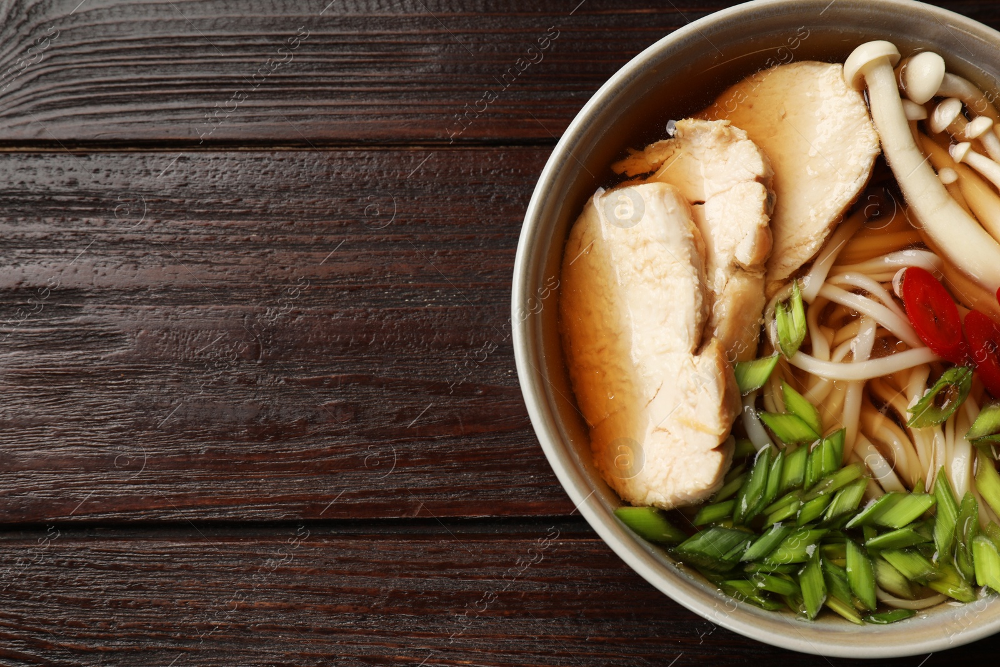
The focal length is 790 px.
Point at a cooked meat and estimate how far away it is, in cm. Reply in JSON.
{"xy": [646, 348], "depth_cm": 20.4}
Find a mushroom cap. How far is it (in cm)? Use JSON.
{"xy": [867, 59], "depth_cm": 19.8}
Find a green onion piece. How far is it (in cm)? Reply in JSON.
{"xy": [944, 516], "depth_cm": 19.8}
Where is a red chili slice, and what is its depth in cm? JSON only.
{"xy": [933, 314], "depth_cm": 20.3}
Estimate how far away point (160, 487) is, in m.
0.24
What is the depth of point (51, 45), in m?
0.25
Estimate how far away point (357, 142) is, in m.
0.24
